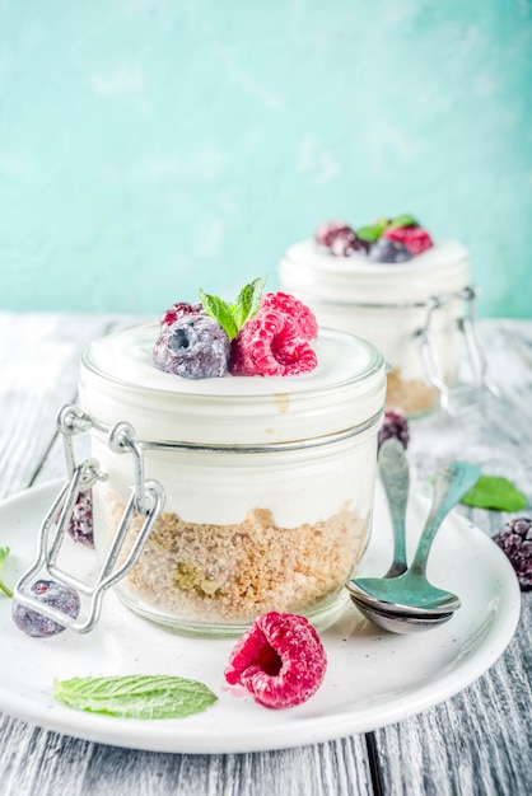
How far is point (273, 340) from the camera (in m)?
0.351
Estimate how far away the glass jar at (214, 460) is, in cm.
34.4
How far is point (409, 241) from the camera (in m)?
0.597
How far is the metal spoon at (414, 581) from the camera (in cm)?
36.7
